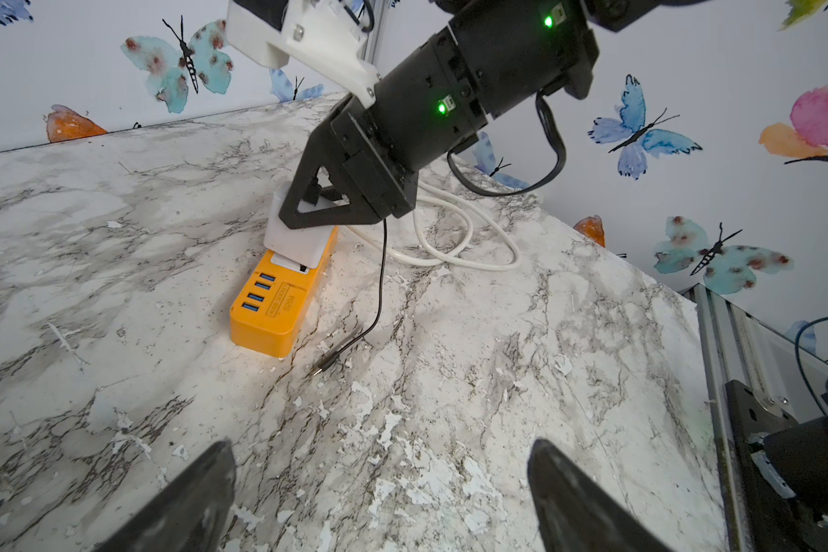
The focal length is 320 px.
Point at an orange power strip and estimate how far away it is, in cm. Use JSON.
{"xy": [277, 293], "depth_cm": 25.4}
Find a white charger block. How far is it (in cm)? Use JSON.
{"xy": [300, 245], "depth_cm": 25.7}
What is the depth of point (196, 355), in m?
0.243
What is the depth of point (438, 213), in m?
0.466
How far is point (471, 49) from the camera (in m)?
0.151
